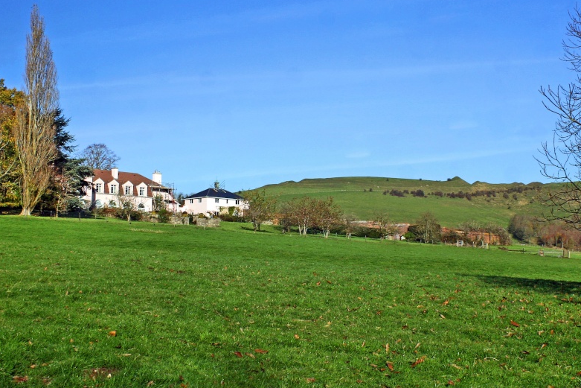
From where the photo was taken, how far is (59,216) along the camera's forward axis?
75.8 m

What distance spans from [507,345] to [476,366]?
7.15ft

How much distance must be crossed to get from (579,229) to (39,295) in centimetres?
1584

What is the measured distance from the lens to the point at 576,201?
15.4m

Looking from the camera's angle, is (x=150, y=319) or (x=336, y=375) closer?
(x=336, y=375)

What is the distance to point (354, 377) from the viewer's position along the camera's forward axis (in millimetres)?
8402

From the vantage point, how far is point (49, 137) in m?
61.5

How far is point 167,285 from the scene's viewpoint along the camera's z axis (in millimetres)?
16555

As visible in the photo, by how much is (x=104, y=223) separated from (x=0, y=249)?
38534 mm

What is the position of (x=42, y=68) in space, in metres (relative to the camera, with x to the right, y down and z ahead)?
(-30.09, -15.23, 62.19)

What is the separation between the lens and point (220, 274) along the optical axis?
67.9 ft

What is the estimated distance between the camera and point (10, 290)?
42.1ft

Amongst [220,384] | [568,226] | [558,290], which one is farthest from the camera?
[558,290]

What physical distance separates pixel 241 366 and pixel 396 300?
28.6 ft

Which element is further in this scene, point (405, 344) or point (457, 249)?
point (457, 249)

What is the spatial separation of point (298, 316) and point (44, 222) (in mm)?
45691

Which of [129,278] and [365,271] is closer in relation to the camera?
[129,278]

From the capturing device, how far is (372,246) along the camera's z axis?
65.7m

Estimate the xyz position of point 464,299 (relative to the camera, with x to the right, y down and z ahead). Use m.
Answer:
(5.85, 3.55, 16.68)

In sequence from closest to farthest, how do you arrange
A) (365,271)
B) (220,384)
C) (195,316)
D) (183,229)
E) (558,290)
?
1. (220,384)
2. (195,316)
3. (558,290)
4. (365,271)
5. (183,229)

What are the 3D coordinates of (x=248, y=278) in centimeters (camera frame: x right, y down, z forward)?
(-168, 336, 2013)

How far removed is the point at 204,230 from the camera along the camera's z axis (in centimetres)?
6688

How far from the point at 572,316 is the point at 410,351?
6808 millimetres
